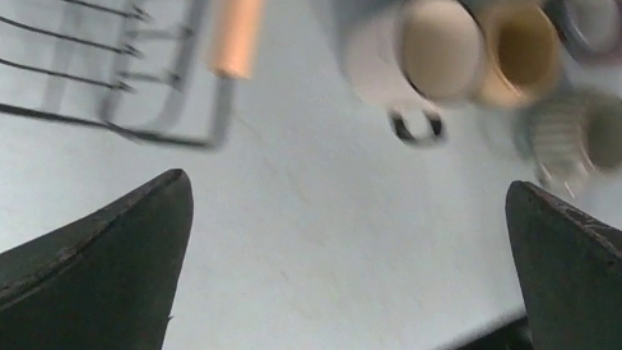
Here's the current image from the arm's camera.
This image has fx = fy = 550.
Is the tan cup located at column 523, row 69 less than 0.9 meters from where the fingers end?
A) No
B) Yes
B

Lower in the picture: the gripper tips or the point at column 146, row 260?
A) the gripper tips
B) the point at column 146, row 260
B

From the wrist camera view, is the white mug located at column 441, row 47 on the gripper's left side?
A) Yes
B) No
B

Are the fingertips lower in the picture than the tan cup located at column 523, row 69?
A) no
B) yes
B

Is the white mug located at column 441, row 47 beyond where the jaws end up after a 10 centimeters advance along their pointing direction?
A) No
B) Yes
B

